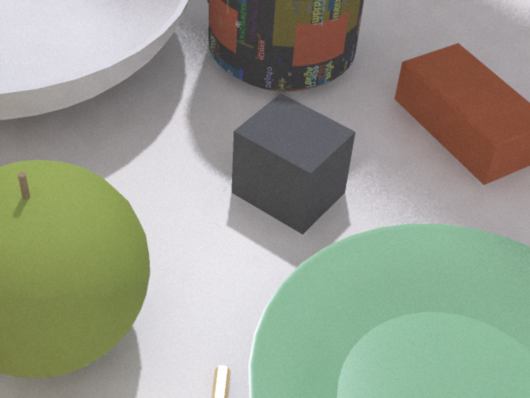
In this photo, of the block seen at (467, 111) and point (162, 351), the one closer to the camera is point (162, 351).
Looking through the camera, point (348, 352) is about 33 cm away.
The segment joining point (162, 351) and the block seen at (467, 111) has a length of 18 cm.
The z-distance from the camera to point (446, 298) is 35 cm.
